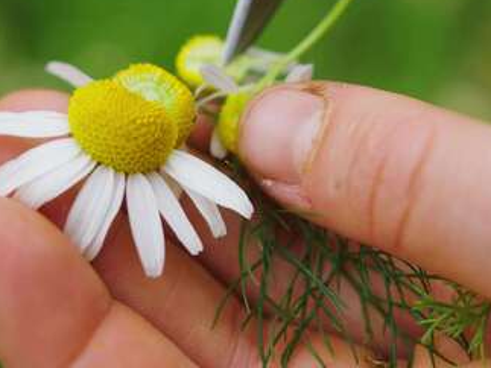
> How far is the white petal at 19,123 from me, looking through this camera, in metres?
0.150
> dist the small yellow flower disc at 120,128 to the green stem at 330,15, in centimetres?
3.2
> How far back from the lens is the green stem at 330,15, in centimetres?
16.9
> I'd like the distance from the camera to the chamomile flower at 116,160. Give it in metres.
0.149
